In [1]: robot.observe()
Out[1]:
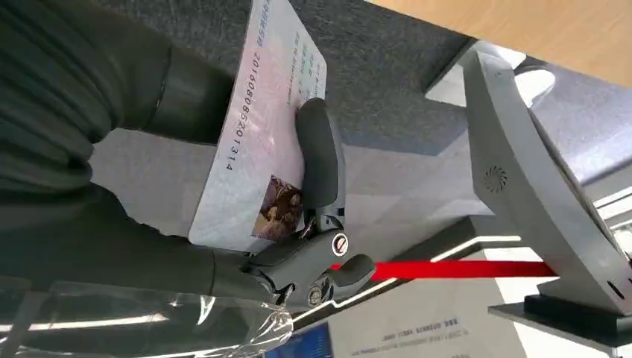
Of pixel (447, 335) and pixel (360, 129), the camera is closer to pixel (360, 129).
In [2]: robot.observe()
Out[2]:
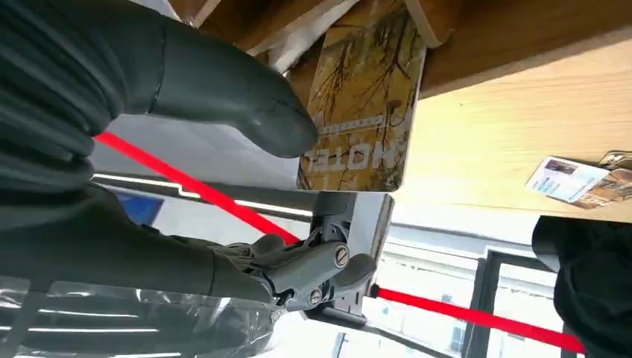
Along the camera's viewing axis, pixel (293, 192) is 3.89 meters out.
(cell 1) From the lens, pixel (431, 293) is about 3.42 meters away.
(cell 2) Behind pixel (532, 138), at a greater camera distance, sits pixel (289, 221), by 3.43 meters.
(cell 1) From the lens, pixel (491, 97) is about 1.15 meters away.
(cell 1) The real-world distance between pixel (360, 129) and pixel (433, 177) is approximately 0.86 meters.
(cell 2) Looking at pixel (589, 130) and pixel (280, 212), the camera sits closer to pixel (589, 130).
